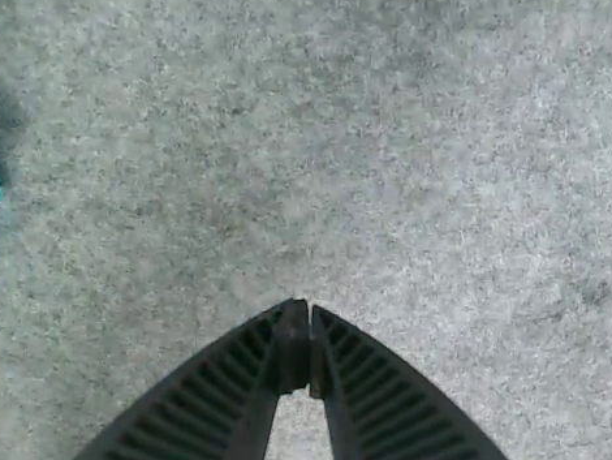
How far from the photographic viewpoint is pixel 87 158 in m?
0.23

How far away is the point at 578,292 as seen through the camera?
0.843ft

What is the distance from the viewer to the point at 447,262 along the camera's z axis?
25.1cm

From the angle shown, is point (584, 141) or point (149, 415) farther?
point (584, 141)

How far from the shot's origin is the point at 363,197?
0.794 feet

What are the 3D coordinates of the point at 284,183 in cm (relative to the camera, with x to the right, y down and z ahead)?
(-0.9, -1.9, 23.9)

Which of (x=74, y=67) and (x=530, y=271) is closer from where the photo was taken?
(x=74, y=67)

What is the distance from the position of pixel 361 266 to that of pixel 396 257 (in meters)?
0.02

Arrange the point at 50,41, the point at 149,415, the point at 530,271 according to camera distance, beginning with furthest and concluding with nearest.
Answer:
the point at 530,271, the point at 50,41, the point at 149,415

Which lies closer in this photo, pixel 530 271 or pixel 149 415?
pixel 149 415

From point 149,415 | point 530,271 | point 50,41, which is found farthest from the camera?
point 530,271

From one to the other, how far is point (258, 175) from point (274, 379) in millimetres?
132

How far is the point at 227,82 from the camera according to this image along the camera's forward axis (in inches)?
8.97

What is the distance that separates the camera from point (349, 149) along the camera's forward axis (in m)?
0.24

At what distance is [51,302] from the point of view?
0.25 meters

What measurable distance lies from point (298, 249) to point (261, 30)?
0.09 m

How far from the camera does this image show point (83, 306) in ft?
0.82

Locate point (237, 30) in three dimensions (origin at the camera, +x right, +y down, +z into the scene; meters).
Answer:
(-0.026, -0.075, 0.223)

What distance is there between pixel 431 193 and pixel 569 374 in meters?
0.11

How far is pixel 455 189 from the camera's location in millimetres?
242

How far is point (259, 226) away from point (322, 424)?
0.10 m

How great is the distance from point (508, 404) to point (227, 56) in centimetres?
19.9

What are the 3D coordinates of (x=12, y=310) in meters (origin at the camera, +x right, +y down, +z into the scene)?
(-0.120, 0.033, 0.251)
